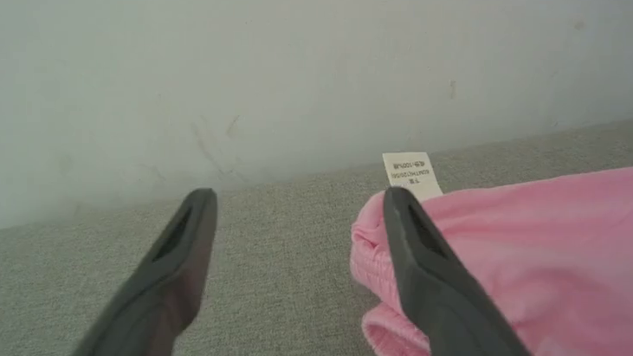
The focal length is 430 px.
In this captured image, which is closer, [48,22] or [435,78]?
[48,22]

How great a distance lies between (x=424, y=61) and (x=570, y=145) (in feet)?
0.511

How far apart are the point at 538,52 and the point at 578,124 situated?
0.376ft

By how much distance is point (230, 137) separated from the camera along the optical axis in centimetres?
45.3

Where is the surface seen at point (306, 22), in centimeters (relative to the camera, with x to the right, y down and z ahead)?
(-1.0, -14.1, 37.9)

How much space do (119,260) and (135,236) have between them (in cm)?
2.4

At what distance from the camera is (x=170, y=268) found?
0.081m

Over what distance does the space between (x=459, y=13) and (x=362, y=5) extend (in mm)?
93

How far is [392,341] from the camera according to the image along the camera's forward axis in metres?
0.198

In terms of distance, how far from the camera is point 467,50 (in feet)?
1.342

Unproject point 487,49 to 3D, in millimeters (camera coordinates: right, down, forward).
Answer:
(169, -126, 411)

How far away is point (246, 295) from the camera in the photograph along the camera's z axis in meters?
0.243

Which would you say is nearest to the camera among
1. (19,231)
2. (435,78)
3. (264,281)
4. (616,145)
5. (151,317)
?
(151,317)

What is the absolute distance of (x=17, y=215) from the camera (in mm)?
495

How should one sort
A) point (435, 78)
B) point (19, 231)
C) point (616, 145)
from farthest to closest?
point (435, 78), point (19, 231), point (616, 145)

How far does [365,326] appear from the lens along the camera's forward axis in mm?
206

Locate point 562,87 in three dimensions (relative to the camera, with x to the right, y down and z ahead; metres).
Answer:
(0.262, -0.096, 0.444)

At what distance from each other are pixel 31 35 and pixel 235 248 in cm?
27.9

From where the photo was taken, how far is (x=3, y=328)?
256 mm

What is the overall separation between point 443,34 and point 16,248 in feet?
1.334

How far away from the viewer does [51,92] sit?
40.1 cm

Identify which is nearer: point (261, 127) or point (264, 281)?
point (264, 281)

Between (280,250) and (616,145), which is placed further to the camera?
(616,145)
